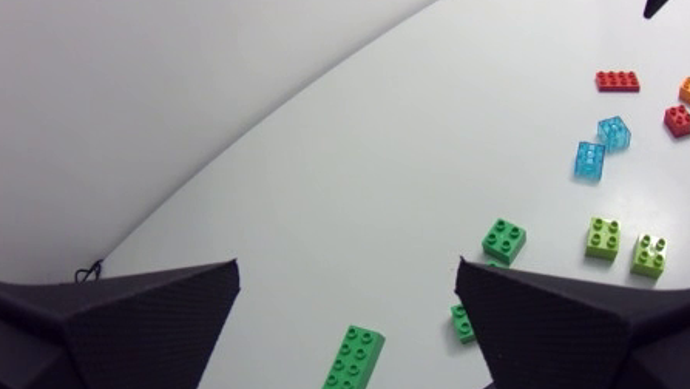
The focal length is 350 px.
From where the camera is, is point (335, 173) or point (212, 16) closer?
point (335, 173)

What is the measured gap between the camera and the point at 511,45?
1.633ft

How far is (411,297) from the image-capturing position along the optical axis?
0.327m

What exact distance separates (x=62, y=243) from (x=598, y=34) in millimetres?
1150

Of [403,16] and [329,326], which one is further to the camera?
[403,16]

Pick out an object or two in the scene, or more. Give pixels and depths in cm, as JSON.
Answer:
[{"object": "tabletop", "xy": [287, 182], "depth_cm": 52.7}, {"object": "long green brick", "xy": [349, 375], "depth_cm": 28.2}]

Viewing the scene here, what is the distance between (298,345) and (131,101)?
1.740 feet

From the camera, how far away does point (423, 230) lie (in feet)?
1.206

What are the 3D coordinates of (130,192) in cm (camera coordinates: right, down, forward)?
(-45.7, 0.0, 64.8)

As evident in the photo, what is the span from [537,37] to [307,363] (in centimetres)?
58.4

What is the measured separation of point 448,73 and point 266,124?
0.364 meters

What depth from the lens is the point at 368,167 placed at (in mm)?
469

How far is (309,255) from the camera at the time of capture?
41.8 cm

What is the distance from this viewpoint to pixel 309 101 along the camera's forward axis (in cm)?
66.2

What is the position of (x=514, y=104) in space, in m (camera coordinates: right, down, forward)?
(0.227, -0.118, 0.418)

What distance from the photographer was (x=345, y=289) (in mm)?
366

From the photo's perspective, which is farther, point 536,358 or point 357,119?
point 357,119

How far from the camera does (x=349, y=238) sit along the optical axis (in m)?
0.406
